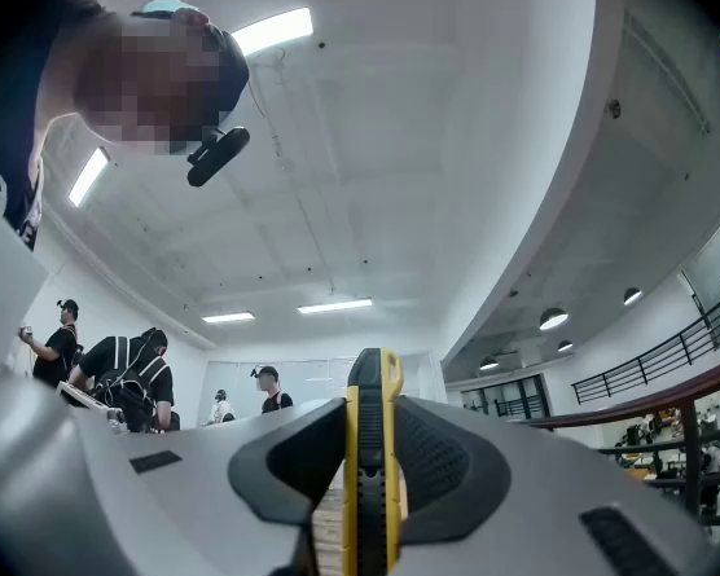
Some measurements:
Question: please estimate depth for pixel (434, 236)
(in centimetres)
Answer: 318.4 cm

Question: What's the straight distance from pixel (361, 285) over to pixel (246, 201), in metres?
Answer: 2.641 m

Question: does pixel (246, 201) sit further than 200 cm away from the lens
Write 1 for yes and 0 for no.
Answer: 1

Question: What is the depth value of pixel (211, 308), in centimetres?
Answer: 458.4 cm

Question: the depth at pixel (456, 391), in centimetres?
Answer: 591.6 cm

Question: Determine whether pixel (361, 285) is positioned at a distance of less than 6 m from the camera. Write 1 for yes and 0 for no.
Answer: 1

